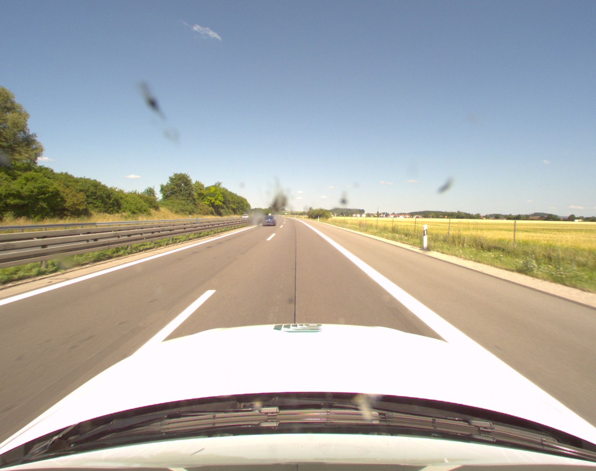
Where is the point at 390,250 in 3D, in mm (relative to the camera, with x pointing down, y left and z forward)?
(564, -3787, 12259)

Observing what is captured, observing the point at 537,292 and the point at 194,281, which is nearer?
the point at 537,292

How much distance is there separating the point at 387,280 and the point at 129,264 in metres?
7.91

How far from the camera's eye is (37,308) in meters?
5.07

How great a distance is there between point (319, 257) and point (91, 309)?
6884 mm

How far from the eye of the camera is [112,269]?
867 cm

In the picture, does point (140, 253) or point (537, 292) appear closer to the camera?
point (537, 292)

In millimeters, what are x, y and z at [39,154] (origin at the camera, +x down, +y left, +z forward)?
(-12312, 39938, 44217)

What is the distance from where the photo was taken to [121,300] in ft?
17.7

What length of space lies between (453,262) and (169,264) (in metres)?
8.74

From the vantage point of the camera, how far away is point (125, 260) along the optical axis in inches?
413

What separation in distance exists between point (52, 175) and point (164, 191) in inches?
1579

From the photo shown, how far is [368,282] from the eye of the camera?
6561 millimetres

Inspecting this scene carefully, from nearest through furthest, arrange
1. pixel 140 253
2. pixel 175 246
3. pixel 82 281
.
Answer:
pixel 82 281, pixel 140 253, pixel 175 246

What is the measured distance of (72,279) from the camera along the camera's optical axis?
7422 millimetres

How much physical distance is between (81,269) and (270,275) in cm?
580

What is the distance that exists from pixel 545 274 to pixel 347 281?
4846 mm

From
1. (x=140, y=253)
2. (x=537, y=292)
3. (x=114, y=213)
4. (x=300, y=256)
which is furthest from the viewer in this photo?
(x=114, y=213)

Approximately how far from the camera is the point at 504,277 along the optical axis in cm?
705

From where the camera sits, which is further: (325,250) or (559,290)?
(325,250)

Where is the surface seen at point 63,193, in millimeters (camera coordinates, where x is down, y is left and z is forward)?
(-4731, 26443, 32637)

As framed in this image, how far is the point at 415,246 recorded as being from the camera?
1433cm

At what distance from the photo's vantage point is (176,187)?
73986 millimetres
